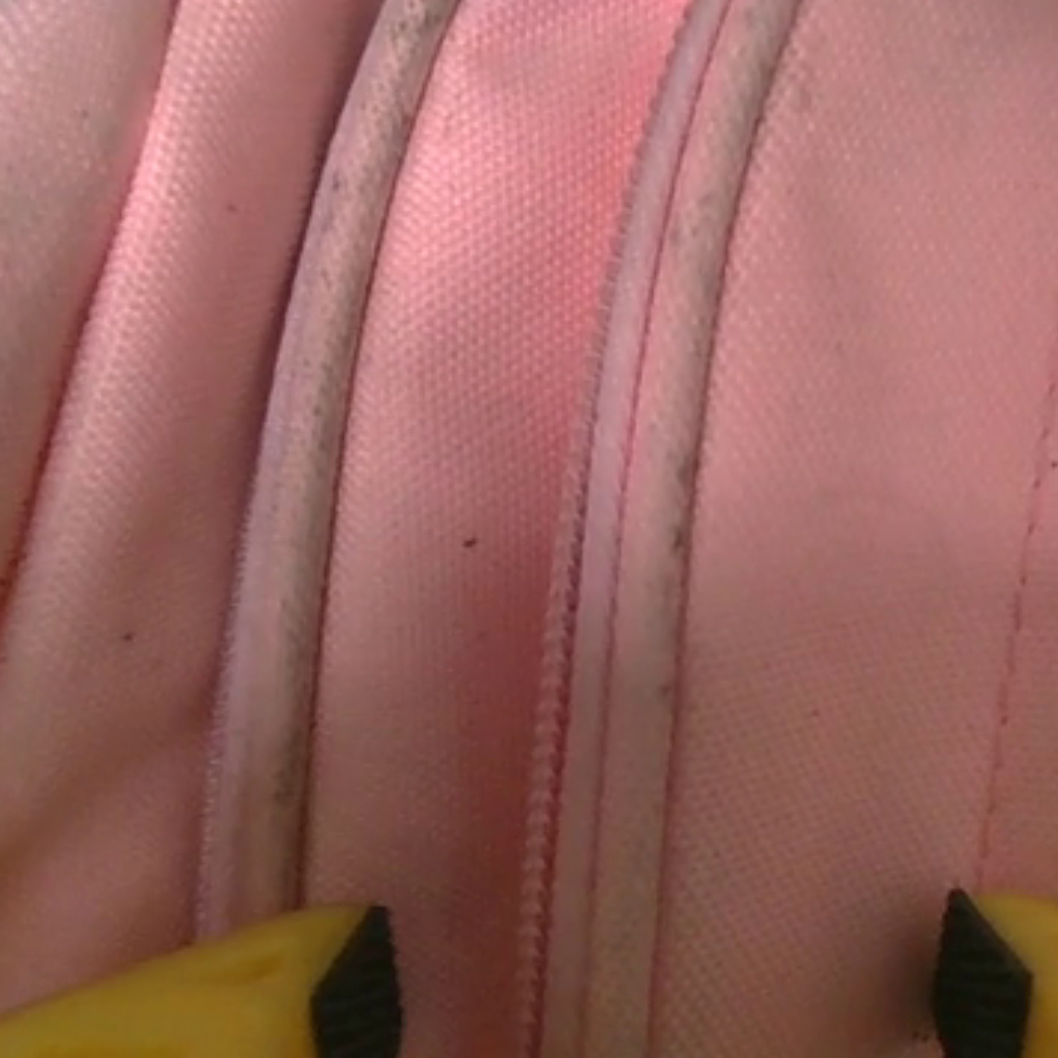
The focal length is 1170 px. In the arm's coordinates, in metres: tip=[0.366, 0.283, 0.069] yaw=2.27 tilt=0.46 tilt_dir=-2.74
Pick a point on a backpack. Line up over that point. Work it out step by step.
Backpack: pixel (634, 393)
Where the gripper would land: (668, 955)
Gap right in the image ~ -0.002 m
Gap up in the image ~ 0.045 m
Image right, in the arm's axes = (cos(yaw), sin(yaw)) = (cos(2.27), sin(2.27)) = (-0.644, 0.765)
Image up, in the arm's axes = (-sin(yaw), cos(yaw)) = (-0.765, -0.644)
Move = gap right * image right + gap up * image up = -0.002 * (-0.644, 0.765) + 0.045 * (-0.765, -0.644) = (-0.033, -0.031) m
New position = tip + move = (0.366, 0.283) + (-0.033, -0.031) = (0.333, 0.252) m
Distance to move = sqrt((-0.033)**2 + (-0.031)**2) = 0.045 m
Lined up to begin with (within 0.02 m)? 0.045 >= 0.02, so no
